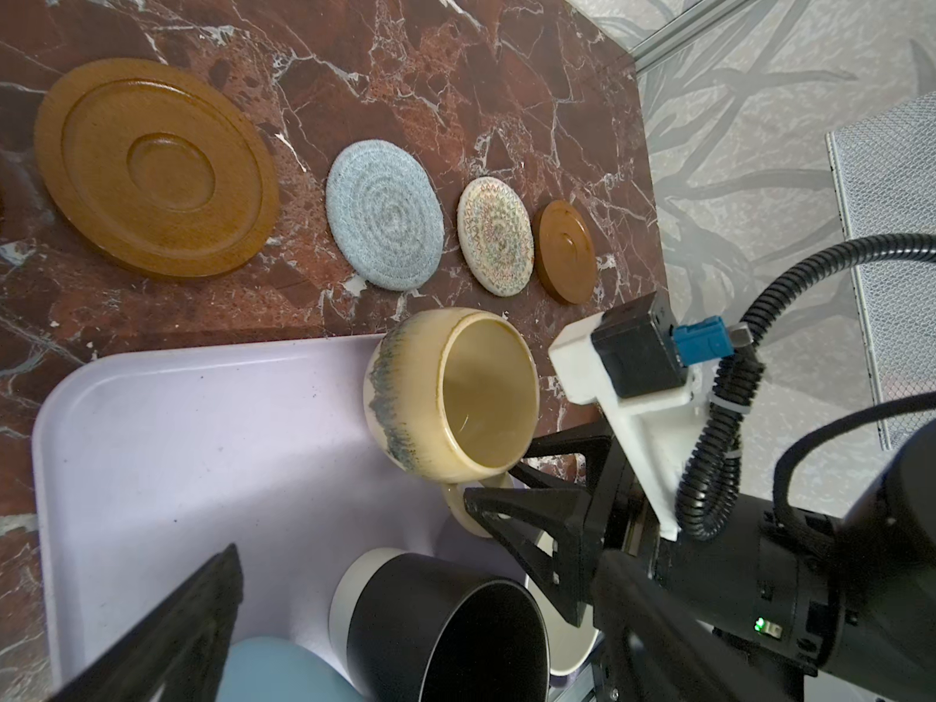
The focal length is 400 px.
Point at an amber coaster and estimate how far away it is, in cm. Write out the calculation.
Pixel: (156, 164)
Endpoints: (95, 244), (217, 91)
Span in the image = √((217 - 95)² + (244 - 91)²) = 196 px
Real span ≈ 10.6 cm
Depth = focal length × real span / span in the image = 400 × 10.6 / 196 = 21.6 cm
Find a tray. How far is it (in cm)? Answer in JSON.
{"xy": [195, 449], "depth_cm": 20.8}
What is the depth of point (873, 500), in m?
0.118
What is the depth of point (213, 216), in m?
0.222
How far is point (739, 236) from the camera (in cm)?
61.2
